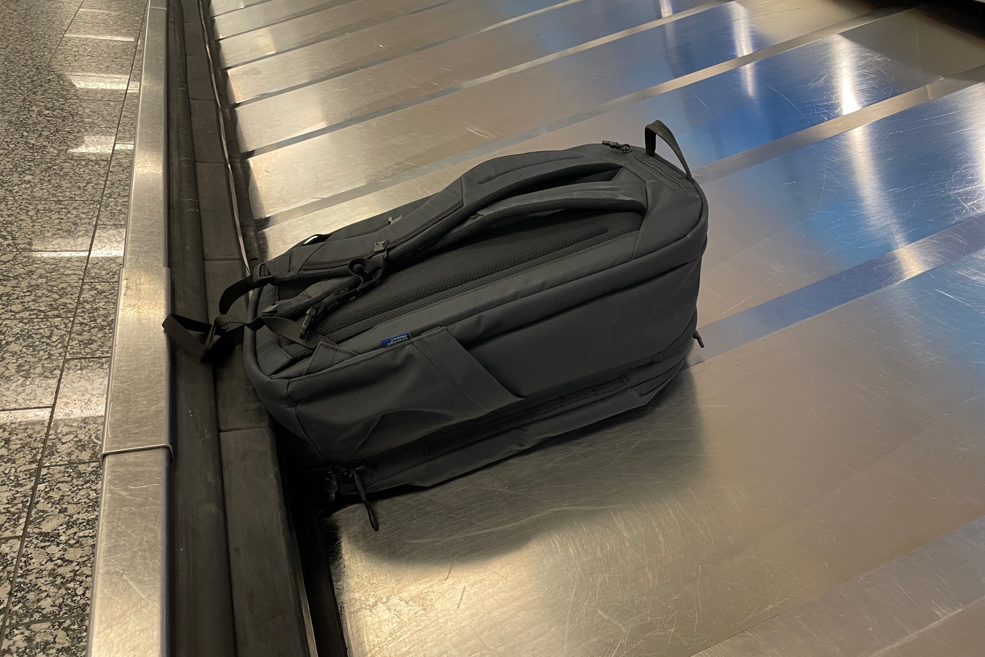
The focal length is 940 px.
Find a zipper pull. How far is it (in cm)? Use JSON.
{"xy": [363, 497], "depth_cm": 95.8}
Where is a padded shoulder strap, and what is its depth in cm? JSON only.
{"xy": [445, 207], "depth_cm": 95.1}
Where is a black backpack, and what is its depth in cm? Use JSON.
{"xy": [477, 315], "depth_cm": 89.2}
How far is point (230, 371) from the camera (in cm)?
99.9
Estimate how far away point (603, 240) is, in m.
0.933
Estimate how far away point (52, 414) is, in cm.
97.6
